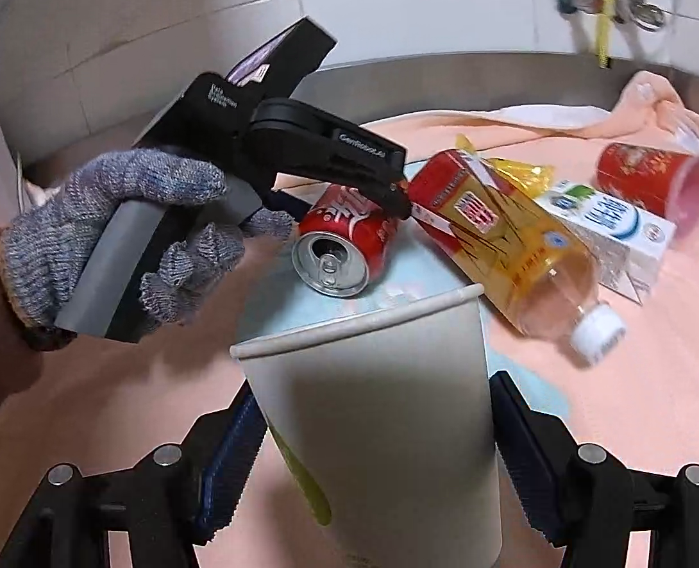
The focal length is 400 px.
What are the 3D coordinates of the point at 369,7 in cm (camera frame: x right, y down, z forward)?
(2.0, -34.5, 40.5)

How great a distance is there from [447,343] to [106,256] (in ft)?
0.48

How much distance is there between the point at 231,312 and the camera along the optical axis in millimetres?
283

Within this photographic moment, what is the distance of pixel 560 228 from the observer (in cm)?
19.9

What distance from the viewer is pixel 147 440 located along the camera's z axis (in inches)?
7.98

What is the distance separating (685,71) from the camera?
42.3 cm

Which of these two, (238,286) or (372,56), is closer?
(238,286)

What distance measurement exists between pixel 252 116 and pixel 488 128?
37.4 cm

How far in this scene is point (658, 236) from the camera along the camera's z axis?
211 millimetres

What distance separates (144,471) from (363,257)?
0.20 m

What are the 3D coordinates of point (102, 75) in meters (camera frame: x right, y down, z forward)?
(-0.336, -0.275, 0.398)

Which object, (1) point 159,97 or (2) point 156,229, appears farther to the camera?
(1) point 159,97

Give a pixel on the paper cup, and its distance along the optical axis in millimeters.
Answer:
(384, 438), 85 millimeters

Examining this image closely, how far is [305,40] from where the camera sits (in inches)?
7.90

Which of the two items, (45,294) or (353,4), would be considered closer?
(45,294)

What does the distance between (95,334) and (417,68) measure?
1.523ft

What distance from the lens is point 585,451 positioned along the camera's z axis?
0.230 feet

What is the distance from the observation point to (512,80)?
0.46 m
